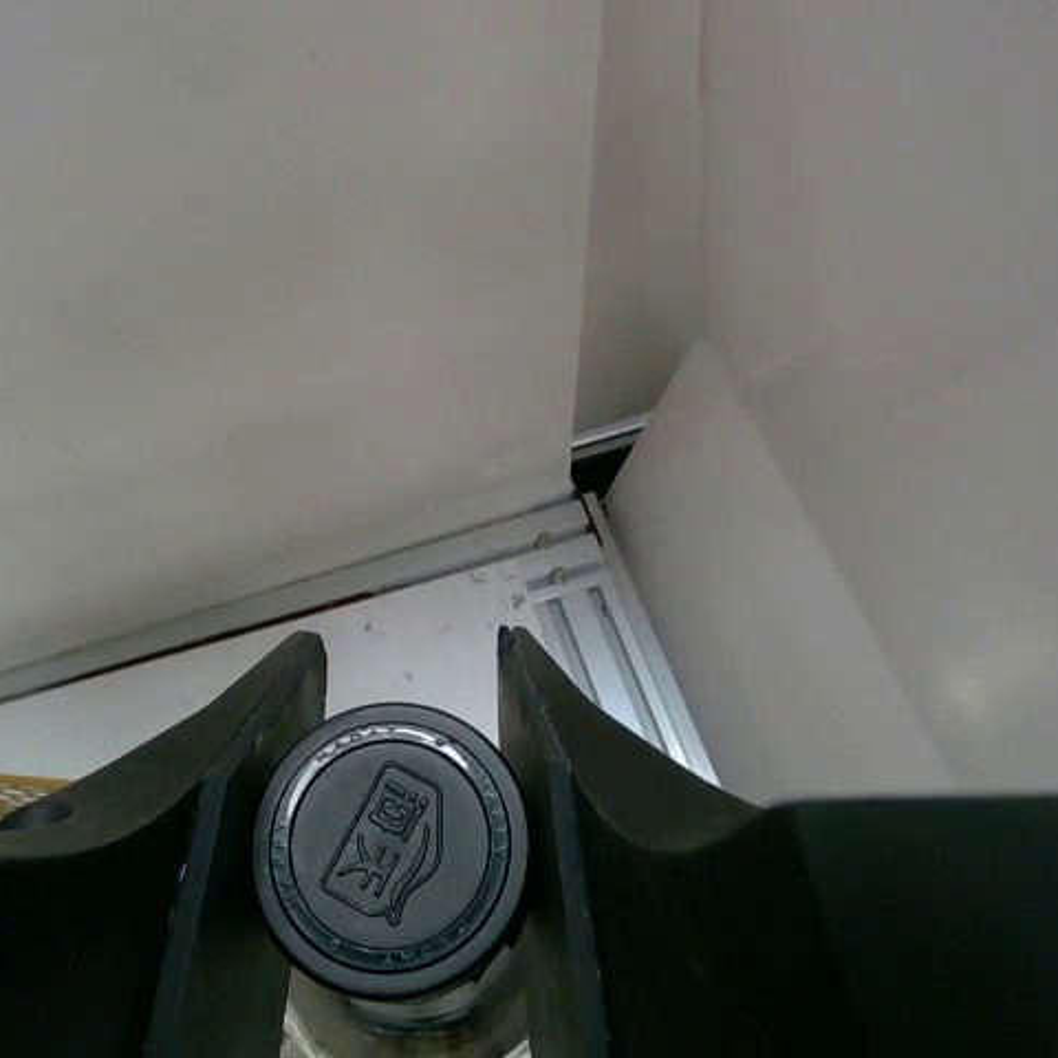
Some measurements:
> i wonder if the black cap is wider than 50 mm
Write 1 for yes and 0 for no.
0
